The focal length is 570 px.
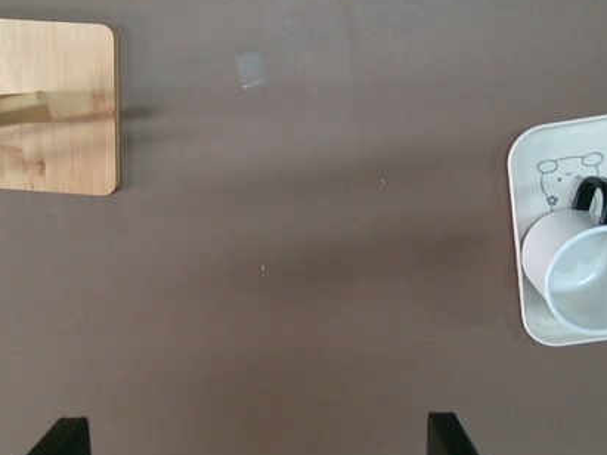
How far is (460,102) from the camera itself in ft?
1.709

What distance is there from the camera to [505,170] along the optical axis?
0.534 meters

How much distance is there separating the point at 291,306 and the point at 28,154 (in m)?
0.298

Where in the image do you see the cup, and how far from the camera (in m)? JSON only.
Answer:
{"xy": [590, 276], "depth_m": 0.553}

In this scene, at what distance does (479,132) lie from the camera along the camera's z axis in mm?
527

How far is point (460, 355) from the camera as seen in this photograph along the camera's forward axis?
22.93 inches

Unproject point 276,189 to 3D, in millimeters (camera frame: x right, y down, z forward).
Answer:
(-26, -36, 551)

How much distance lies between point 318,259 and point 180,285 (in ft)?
0.467

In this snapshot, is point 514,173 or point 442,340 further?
point 442,340

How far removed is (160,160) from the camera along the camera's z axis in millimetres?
550

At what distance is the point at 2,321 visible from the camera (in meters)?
0.603

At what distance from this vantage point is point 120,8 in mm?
516

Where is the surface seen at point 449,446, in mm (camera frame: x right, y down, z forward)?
(33, 50, 131)

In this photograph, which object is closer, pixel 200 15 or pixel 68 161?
pixel 200 15

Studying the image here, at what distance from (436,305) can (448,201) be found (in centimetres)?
10.5

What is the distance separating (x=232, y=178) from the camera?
1.806 feet

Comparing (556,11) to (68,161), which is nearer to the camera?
(556,11)

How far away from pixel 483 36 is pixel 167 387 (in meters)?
0.469
